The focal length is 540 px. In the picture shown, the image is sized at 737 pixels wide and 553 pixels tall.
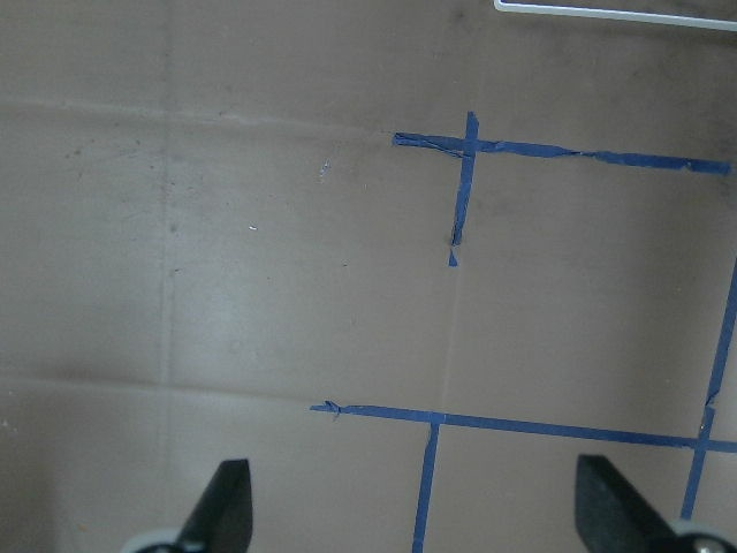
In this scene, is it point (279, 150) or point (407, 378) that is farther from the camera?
point (407, 378)

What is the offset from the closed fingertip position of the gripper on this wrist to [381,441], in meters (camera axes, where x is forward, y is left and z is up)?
(0.329, 0.002, -0.093)

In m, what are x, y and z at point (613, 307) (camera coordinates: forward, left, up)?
(0.460, -0.208, -0.026)

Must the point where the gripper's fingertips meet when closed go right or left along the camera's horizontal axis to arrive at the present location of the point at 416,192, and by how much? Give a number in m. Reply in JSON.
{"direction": "right", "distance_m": 0.026}

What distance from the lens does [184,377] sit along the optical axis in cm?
48.5

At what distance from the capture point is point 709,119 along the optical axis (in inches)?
16.96

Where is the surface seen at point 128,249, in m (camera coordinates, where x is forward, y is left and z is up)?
(0.466, 0.211, 0.024)

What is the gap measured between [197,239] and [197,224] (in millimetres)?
13

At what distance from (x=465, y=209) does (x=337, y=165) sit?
11.3 centimetres

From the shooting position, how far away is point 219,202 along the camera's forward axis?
1.497 feet

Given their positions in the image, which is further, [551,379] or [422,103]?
[551,379]

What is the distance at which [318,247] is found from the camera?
1.509 ft

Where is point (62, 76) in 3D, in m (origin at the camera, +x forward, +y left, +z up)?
(0.442, 0.256, 0.166)

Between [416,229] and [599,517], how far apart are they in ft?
1.113

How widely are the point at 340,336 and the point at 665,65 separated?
346 millimetres

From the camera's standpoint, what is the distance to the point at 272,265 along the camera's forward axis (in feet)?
1.523

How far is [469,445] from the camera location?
1.597ft

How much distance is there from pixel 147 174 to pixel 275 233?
118 millimetres

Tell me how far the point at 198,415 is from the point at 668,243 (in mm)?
438

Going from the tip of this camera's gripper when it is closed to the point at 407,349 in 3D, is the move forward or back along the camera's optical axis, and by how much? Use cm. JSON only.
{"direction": "forward", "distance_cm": 31.3}

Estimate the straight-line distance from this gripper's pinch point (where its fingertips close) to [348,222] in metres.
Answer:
0.315

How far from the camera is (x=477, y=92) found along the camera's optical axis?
1.423 ft

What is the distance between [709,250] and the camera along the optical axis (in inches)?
17.68

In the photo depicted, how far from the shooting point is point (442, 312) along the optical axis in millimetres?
466
